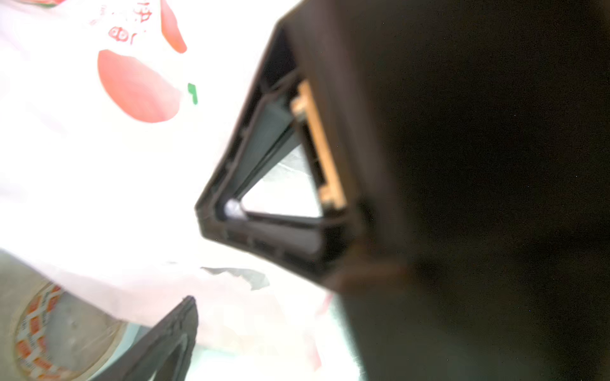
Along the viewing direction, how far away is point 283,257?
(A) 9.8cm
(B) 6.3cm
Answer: (B) 6.3cm
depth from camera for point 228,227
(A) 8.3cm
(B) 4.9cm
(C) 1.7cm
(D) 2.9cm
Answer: (A) 8.3cm
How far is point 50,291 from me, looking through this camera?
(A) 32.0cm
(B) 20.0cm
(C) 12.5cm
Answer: (B) 20.0cm
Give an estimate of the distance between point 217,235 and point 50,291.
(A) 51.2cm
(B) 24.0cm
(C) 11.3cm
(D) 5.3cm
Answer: (B) 24.0cm
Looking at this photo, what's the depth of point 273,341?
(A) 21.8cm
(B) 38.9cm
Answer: (A) 21.8cm
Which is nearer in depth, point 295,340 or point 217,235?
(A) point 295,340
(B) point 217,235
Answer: (B) point 217,235
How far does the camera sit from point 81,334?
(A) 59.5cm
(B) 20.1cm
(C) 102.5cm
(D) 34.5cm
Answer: (B) 20.1cm
